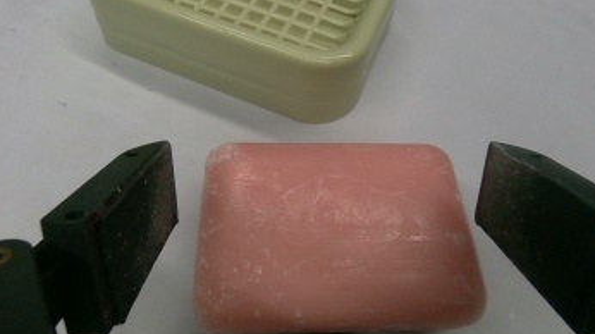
Toward the soap dish at <257, 16>, the pink soap bar must move in the image in this vertical direction: up.
Pushing the soap dish at <257, 16> to the pink soap bar moves it, in depth from the camera, closer
